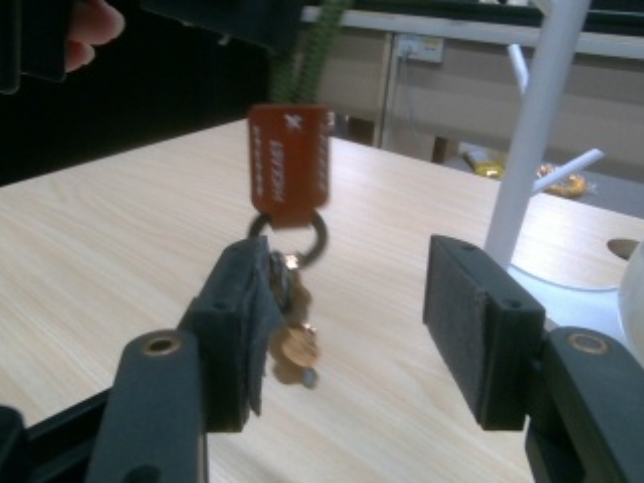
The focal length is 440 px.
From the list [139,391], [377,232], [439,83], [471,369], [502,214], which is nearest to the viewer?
[139,391]

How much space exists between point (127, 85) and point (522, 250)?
1080 mm

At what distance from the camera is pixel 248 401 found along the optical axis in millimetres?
83

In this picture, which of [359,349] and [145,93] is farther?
[145,93]

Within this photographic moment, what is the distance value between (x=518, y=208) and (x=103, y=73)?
3.557ft

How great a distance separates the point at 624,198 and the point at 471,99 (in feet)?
3.44

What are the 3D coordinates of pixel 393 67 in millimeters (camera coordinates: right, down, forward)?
(276, -674, 1699)

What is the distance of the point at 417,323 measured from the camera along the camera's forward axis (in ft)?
0.99

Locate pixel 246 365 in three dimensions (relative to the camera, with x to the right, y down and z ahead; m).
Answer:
(-0.014, 0.023, 0.082)

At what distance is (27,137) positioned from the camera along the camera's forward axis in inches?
37.06

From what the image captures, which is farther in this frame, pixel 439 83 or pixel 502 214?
pixel 439 83

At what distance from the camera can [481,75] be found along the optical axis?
157.5 cm

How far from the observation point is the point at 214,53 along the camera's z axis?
1314mm

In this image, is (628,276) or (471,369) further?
(628,276)

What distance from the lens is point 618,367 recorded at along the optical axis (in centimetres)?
6.1

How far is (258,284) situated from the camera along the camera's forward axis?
0.308ft

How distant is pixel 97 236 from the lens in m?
0.38

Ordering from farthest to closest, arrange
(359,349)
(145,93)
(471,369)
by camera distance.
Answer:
1. (145,93)
2. (359,349)
3. (471,369)

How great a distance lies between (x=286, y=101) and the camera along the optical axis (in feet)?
0.42

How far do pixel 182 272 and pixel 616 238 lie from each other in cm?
39.8

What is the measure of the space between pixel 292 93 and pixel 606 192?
247.0 centimetres

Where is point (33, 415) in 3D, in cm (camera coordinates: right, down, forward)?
(-15.0, 9.1, 22.2)

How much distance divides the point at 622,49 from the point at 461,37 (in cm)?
47.0
